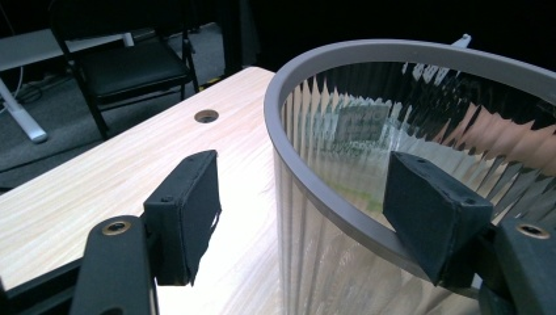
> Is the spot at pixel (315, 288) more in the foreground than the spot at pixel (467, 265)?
No.
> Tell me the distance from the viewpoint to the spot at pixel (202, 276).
0.34 m.
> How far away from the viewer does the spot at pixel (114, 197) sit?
0.43 m.
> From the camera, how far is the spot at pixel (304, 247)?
0.14 m.
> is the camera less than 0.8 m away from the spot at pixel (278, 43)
No.
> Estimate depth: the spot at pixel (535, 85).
0.19 m.
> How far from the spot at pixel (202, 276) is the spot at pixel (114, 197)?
0.20 m.
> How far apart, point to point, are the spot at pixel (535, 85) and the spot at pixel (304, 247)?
0.19 m.
